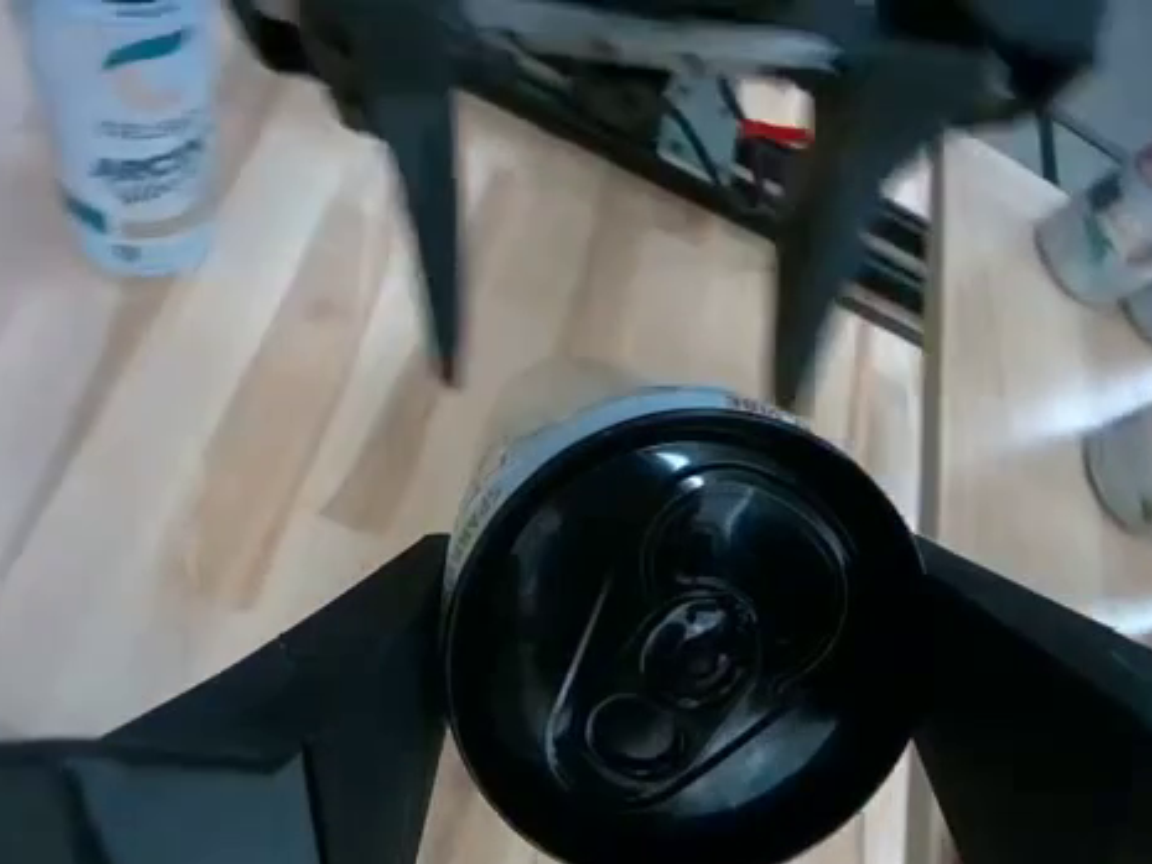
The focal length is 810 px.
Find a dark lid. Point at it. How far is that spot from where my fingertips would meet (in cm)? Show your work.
Where the fingertips would meet: at (690, 575), depth ≈ 10.9 cm
Dark lid: at (685, 630), depth ≈ 8.7 cm
Ahead = object depth − fingertip depth = 8.7 − 10.9 = -2.2 cm
Right of the fingertips ≈ -0.3 cm
Down from the fingertips ≈ 0.2 cm
Straight-line distance = √(ahead² + right² + down²) = √((-2.2)² + (-0.3)² + 0.2²) = 2.2 cm
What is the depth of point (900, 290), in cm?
56.7
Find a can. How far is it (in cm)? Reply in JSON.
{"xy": [125, 75], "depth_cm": 26.1}
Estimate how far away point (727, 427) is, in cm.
8.6
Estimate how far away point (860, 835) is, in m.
0.405
